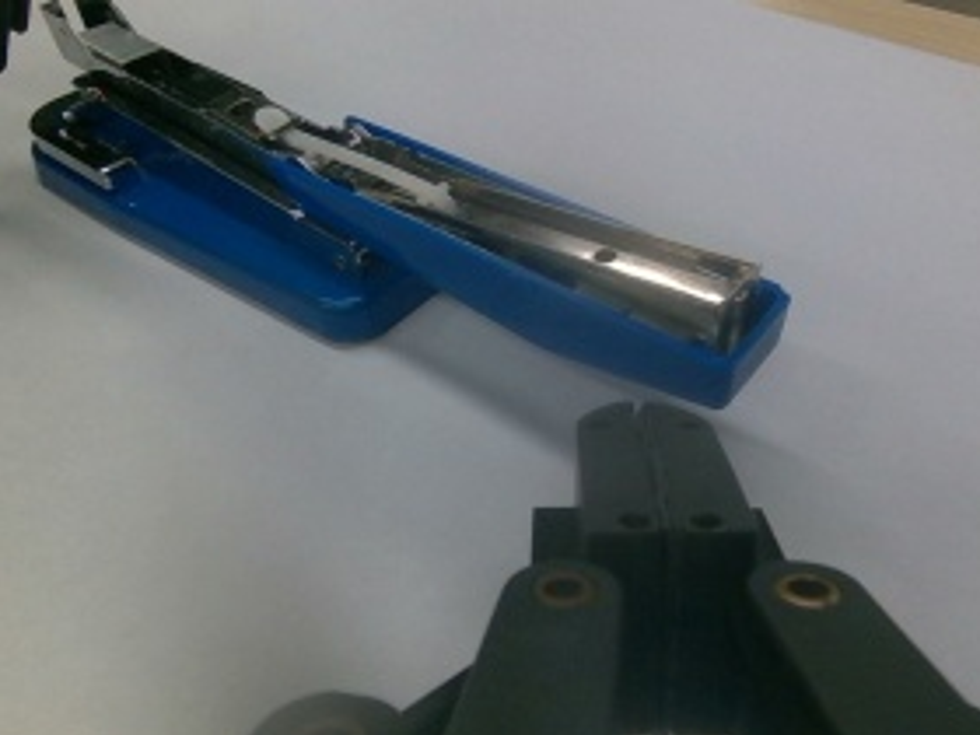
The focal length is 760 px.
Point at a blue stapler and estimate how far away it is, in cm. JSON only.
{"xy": [341, 222], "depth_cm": 16.6}
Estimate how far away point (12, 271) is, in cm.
19.0
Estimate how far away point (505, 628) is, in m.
0.065
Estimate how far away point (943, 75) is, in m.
0.261
